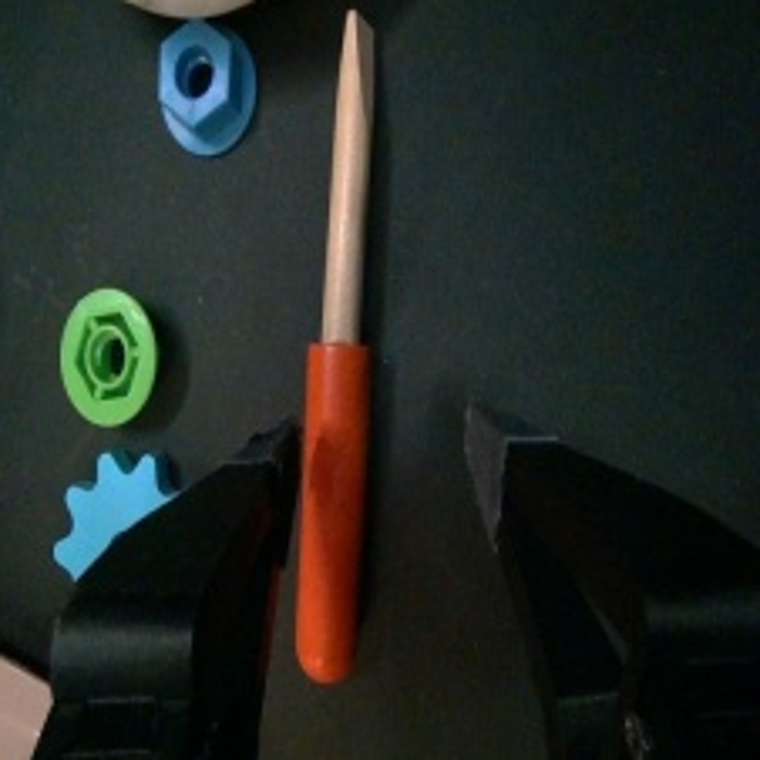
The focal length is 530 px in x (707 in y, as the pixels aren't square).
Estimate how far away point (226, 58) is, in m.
0.15
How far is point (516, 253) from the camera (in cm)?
15.2
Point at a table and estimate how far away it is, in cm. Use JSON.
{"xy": [583, 183], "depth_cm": 14.9}
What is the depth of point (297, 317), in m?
0.16
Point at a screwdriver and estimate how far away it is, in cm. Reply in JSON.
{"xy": [331, 385], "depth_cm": 14.5}
